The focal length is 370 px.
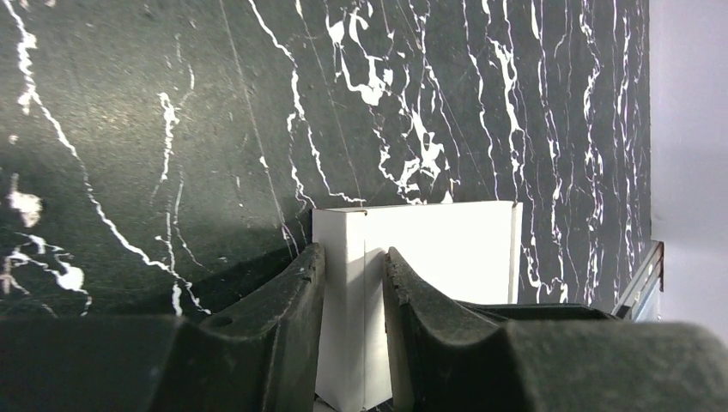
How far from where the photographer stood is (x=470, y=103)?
8.89 inches

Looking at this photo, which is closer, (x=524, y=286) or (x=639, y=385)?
(x=639, y=385)

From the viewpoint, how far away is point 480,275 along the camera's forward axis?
0.196 m

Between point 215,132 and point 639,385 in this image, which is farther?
point 215,132

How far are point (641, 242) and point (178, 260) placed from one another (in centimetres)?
62.9

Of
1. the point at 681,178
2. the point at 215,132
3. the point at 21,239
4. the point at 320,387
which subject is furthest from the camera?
the point at 681,178

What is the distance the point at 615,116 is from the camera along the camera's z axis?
416mm

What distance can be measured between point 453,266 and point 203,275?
11.3 cm

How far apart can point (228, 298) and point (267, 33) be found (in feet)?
0.323

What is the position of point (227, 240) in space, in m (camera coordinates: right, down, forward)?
(-0.046, 0.011, 0.132)

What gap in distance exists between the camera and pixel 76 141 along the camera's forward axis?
10.2cm

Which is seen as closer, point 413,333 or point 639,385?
point 639,385

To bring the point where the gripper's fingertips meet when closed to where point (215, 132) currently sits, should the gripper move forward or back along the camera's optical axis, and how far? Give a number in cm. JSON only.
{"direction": "back", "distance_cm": 2.2}

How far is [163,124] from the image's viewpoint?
116 mm

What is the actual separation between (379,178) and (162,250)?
9.9cm

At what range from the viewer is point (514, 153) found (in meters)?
0.266

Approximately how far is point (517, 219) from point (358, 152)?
0.348ft

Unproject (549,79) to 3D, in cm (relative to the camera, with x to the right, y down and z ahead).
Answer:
(15.5, -10.5, 29.7)

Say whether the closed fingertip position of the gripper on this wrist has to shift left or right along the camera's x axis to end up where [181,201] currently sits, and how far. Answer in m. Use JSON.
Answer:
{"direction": "left", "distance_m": 0.055}

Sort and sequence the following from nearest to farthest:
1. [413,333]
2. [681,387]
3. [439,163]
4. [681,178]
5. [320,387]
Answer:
[681,387]
[413,333]
[320,387]
[439,163]
[681,178]

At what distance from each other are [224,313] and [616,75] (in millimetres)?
493

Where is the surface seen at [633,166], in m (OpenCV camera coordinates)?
(0.365, -0.057, 0.484)

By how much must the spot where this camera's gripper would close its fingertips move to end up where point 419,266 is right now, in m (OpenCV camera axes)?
(0.030, 0.008, 0.016)

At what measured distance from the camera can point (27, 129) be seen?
3.75 inches

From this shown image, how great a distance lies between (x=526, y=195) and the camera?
283mm

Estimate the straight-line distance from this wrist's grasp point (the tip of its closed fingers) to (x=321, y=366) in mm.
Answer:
49

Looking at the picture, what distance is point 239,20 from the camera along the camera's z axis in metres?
0.130
